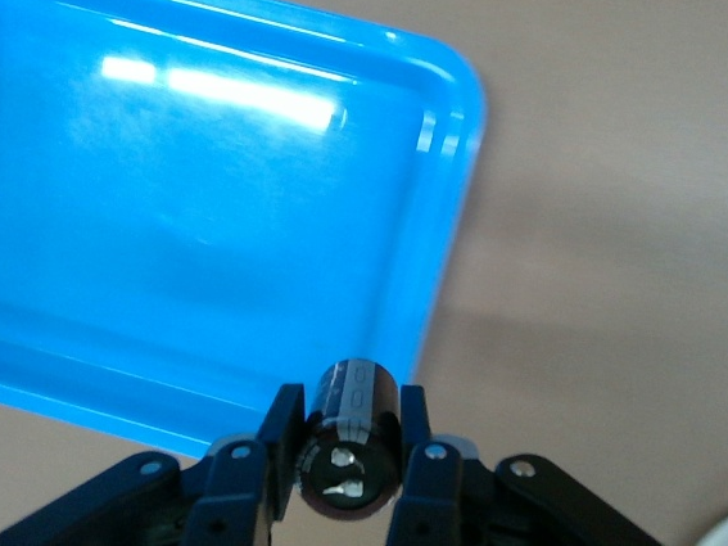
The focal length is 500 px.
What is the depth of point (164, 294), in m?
0.31
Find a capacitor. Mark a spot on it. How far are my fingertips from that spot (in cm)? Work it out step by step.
Where the fingertips would meet: at (350, 431), depth ~ 16.4 cm
Capacitor: at (347, 481), depth ~ 13.7 cm
Forward = object depth - fingertip depth = 13.7 - 16.4 = -2.7 cm
Right of the fingertips ~ 0.1 cm
Down from the fingertips ~ 0.4 cm
Distance = sqrt(forward**2 + right**2 + down**2) = sqrt((-2.7)**2 + 0.1**2 + 0.4**2) = 2.7 cm
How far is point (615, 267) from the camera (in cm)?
29.1
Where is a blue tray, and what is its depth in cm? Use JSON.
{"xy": [216, 176], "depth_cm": 29.5}
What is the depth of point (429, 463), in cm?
11.4
